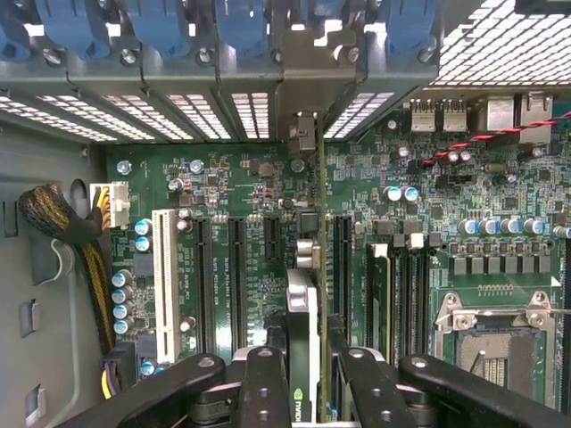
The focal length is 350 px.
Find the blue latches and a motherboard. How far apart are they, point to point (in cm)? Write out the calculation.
Blue latches: at (242, 21), depth ≈ 8.4 cm
Motherboard: at (242, 183), depth ≈ 20.5 cm
Difference in the image plane ≈ 3.1 cm
Depth difference = 20.5 − 8.4 = 12.1 cm
Distance = √(difference in the image plane² + depth difference²) = √(3.1² + 12.1²) = 12.5 cm
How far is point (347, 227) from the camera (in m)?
0.203
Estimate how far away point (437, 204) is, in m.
0.209
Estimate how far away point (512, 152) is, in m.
0.210
